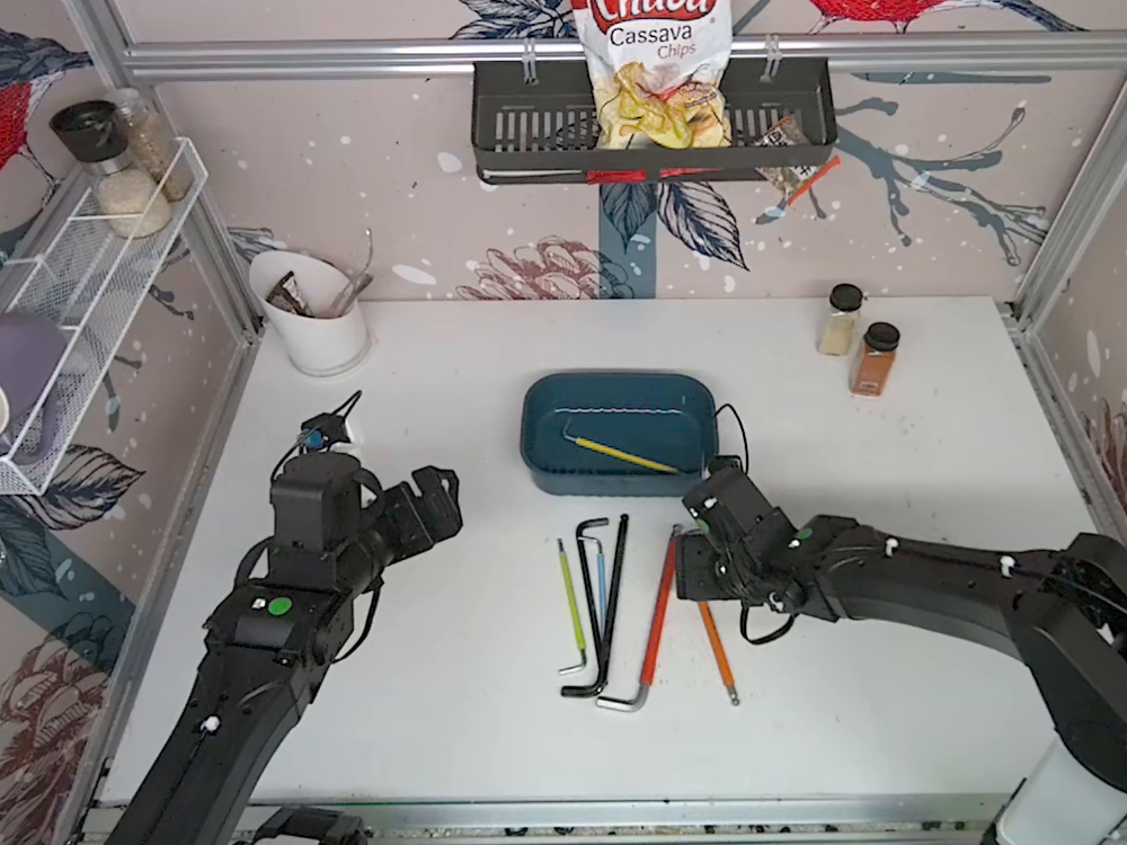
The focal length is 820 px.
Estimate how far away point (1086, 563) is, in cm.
50.1
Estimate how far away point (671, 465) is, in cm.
104.9
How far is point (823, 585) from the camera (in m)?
0.65
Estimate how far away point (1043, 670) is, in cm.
48.0
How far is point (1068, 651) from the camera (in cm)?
46.1
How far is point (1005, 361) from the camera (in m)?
1.20
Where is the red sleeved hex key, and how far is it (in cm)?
(655, 632), 91.3 cm
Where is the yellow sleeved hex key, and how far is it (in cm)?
(564, 423), 109.2 cm
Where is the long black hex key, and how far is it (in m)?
(623, 522), 1.003 m
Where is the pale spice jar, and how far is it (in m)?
(839, 336), 1.159 m
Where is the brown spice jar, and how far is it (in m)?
(871, 376), 1.101 m
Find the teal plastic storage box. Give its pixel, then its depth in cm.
(578, 430), 109.8 cm
